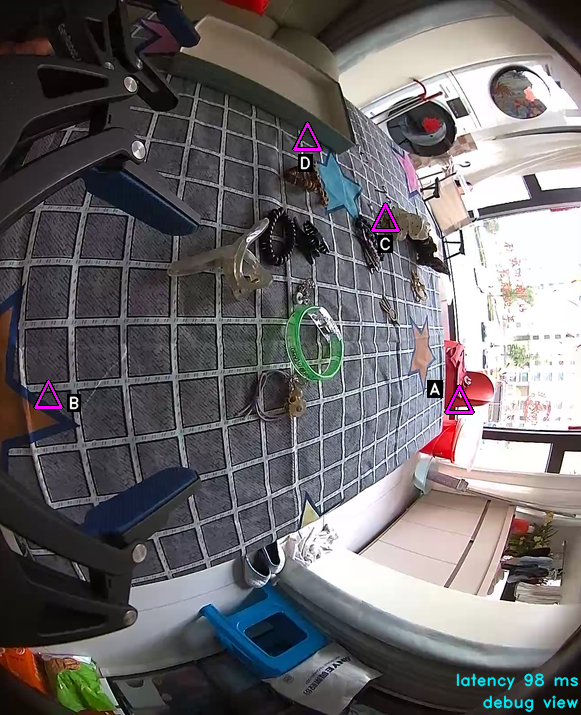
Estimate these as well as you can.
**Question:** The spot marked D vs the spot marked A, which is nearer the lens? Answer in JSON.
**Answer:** {"estimate": "spot marked D"}

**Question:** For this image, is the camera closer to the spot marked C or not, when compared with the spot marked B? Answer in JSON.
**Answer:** {"estimate": false}

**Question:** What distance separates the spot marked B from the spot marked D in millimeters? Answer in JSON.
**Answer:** {"estimate_mm": 427}

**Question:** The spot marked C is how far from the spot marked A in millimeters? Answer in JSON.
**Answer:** {"estimate_mm": 1545}

